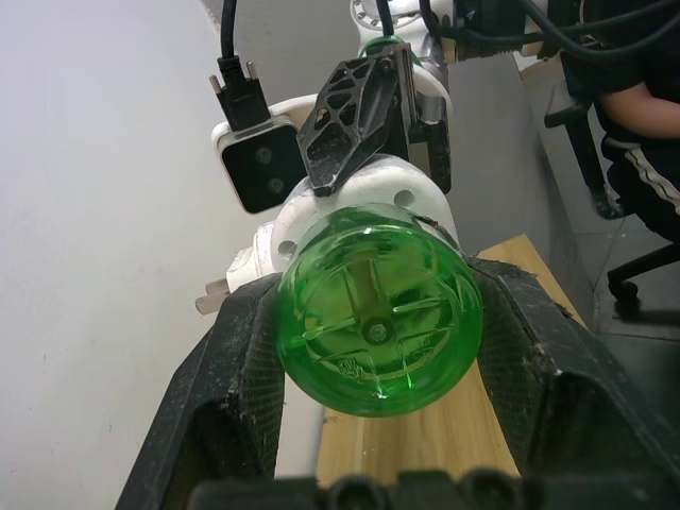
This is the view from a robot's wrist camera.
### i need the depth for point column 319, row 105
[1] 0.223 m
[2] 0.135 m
2

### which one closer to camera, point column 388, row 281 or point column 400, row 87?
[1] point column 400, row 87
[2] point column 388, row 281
2

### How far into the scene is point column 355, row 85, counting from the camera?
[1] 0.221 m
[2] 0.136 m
2

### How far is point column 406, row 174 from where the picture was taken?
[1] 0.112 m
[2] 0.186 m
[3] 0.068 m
1

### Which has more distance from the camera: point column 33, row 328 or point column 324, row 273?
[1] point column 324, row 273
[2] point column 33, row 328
2

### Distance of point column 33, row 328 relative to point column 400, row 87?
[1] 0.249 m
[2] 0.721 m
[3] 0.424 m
1

